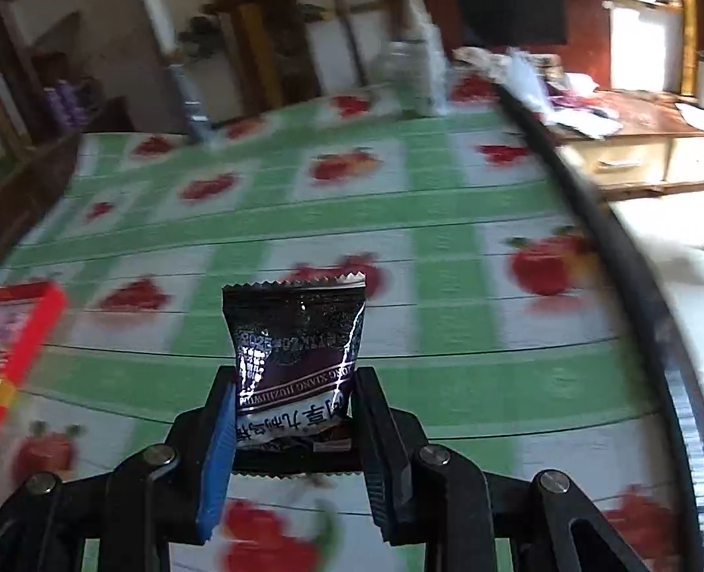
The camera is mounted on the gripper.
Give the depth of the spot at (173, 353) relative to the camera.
299 millimeters.
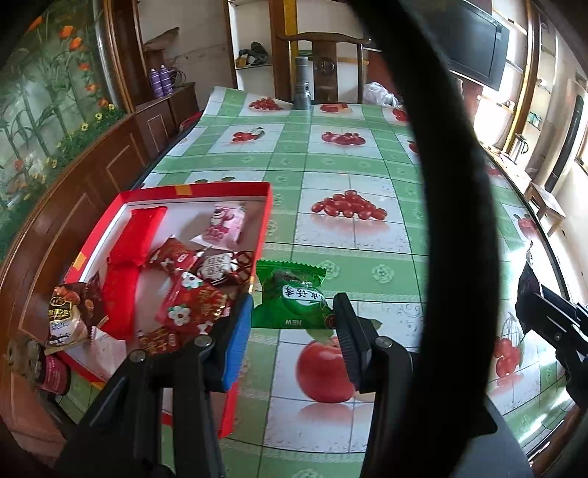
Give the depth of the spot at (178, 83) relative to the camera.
1200 millimeters.
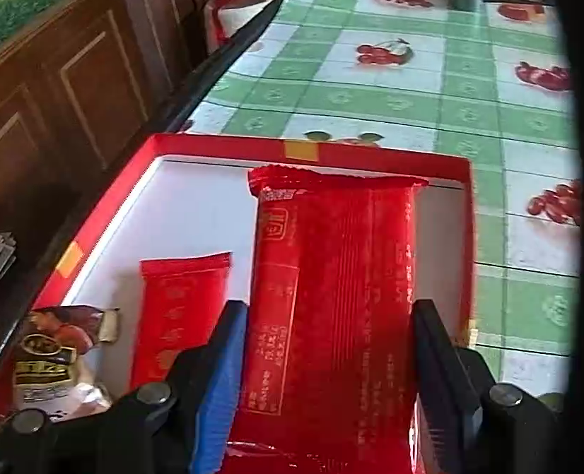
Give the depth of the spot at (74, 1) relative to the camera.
948 millimeters.
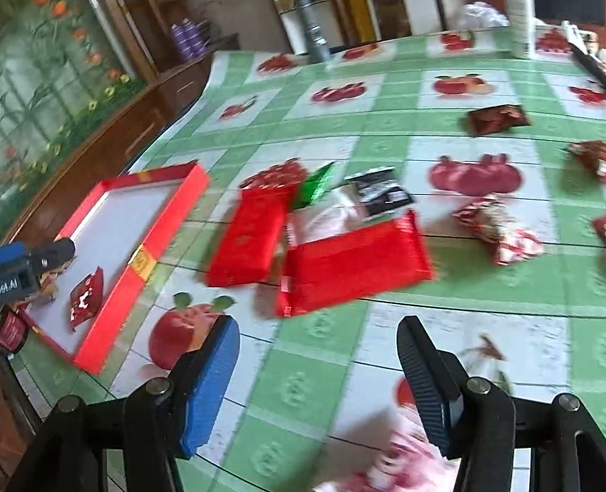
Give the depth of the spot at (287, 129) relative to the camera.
420 millimeters.
